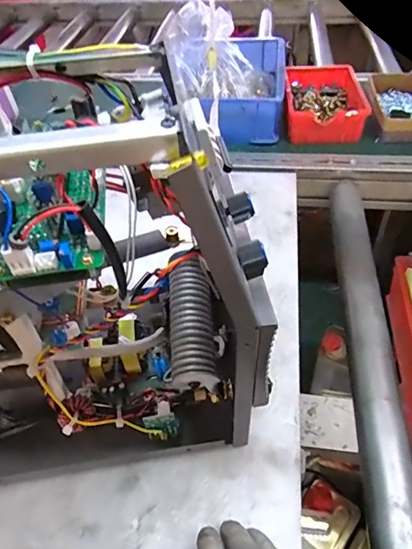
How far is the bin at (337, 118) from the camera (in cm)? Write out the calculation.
Edges: (286, 108), (371, 108)
Physical size ~ 16.1 cm
Size in the image = 371 - 286 = 85 px
Focal length ~ 430 px
Distance from the camera = focal length * physical size / size in the image = 430 * 16.1 / 85 = 81.4 cm
